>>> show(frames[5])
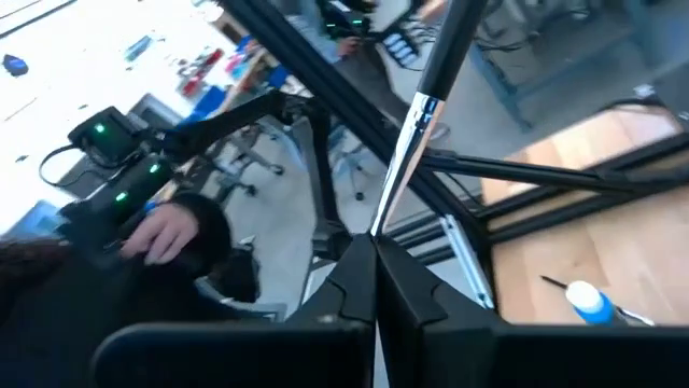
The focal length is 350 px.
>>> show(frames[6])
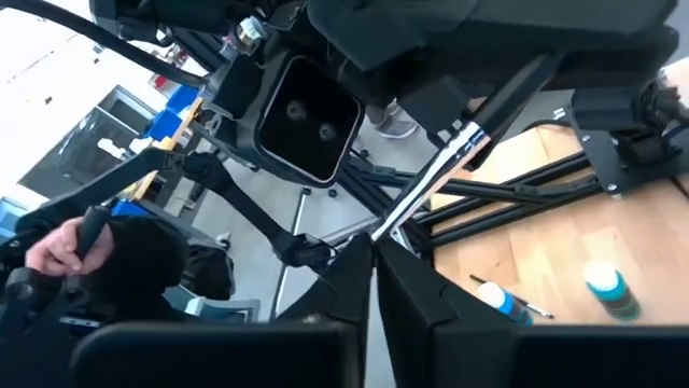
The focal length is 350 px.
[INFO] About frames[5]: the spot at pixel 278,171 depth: 175 inches
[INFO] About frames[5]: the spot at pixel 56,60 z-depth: 162 inches
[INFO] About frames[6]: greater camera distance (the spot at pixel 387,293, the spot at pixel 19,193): the spot at pixel 19,193
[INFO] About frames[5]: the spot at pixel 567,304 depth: 18 inches
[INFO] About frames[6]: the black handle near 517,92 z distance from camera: 4 inches
